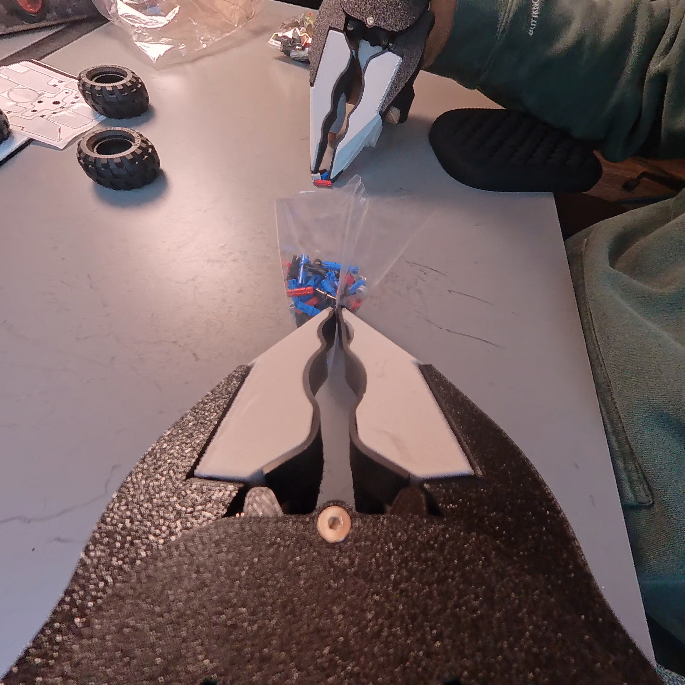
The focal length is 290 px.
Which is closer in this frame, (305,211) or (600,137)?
(305,211)

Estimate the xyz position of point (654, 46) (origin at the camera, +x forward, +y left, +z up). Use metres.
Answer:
(0.270, -0.294, 0.278)

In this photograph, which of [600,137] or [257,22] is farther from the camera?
[257,22]

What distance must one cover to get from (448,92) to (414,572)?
52.3cm

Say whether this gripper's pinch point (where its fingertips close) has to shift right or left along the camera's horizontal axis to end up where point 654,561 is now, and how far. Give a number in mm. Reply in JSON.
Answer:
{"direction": "right", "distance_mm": 176}

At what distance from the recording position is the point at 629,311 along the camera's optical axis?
0.19 meters

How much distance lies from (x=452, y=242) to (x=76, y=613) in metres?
0.28

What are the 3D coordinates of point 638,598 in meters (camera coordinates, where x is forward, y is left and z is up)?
(0.144, -0.148, -0.128)

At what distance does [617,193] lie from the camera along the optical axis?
5.182ft

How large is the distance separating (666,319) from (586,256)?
88 millimetres

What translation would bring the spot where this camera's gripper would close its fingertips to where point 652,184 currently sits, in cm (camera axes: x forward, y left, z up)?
(147.0, -175.1, 87.5)

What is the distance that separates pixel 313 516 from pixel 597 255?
0.29 m

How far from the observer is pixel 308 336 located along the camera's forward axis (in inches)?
4.40

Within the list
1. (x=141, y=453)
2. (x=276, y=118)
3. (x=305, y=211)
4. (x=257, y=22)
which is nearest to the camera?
(x=141, y=453)

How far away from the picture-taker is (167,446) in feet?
0.23

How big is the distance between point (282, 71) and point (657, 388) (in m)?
0.50

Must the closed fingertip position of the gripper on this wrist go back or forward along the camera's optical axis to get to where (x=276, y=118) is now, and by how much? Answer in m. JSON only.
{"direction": "forward", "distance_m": 0.164}

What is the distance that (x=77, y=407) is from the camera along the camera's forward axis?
0.523ft

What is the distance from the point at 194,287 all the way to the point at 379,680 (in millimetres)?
217

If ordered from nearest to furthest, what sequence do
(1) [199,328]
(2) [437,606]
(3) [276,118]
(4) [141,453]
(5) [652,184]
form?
(2) [437,606]
(4) [141,453]
(1) [199,328]
(3) [276,118]
(5) [652,184]

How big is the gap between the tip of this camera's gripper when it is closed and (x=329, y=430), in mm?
68

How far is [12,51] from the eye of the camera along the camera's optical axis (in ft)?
1.06

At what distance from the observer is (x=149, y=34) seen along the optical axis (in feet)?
1.09

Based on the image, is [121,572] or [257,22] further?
[257,22]

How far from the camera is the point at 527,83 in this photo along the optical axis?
29.7 cm

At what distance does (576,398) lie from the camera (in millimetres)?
193

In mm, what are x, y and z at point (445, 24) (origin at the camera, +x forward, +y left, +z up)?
(263, -94, 290)
